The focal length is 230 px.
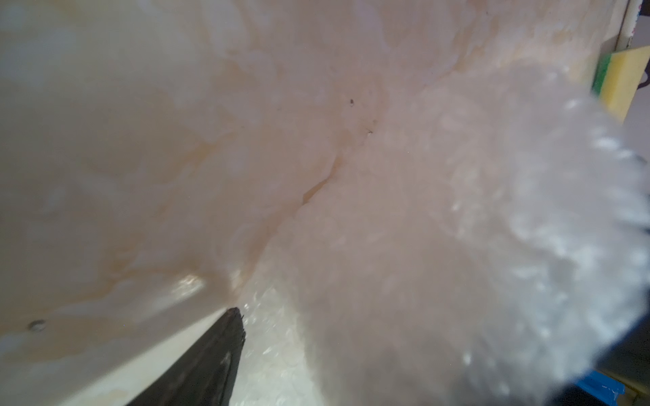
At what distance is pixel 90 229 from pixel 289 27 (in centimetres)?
9.4

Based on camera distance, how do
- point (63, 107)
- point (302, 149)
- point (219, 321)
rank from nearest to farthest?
point (63, 107), point (219, 321), point (302, 149)

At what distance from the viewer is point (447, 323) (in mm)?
92

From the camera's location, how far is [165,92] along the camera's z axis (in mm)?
73

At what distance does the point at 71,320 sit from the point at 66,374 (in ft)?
0.064

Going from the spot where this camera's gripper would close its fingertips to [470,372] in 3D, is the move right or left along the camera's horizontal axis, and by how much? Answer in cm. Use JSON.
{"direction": "right", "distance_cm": 4.0}

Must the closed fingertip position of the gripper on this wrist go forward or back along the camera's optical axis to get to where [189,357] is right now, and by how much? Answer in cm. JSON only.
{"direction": "back", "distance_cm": 2.8}

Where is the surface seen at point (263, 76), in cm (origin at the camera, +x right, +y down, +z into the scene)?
(-2.4, -4.3, 8.7)

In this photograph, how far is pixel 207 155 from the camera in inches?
3.28

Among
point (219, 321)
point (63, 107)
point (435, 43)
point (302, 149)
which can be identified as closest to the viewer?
point (63, 107)

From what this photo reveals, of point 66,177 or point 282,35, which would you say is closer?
point 66,177

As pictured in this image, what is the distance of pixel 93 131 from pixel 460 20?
185 mm

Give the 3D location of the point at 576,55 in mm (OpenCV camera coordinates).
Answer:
(282, -148, 255)

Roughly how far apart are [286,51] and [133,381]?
13.5 centimetres

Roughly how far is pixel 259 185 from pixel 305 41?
0.191 feet

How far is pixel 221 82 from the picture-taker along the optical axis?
0.080m

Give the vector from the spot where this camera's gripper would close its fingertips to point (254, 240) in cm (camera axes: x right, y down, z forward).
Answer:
(-3.2, -3.2, 0.6)

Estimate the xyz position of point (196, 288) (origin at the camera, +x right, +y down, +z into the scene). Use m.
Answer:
(-0.054, 0.036, 0.093)

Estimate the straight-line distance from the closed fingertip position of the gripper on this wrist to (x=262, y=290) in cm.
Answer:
3.4

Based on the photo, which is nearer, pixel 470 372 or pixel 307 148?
pixel 470 372

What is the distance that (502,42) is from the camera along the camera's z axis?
0.549ft

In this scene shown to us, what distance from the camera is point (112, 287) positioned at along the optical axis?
78 mm

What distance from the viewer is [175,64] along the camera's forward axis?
2.84 inches

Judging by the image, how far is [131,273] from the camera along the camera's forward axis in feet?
0.262

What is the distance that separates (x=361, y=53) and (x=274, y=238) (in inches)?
3.58

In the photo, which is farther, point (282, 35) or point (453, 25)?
point (453, 25)

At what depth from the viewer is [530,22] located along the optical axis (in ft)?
0.598
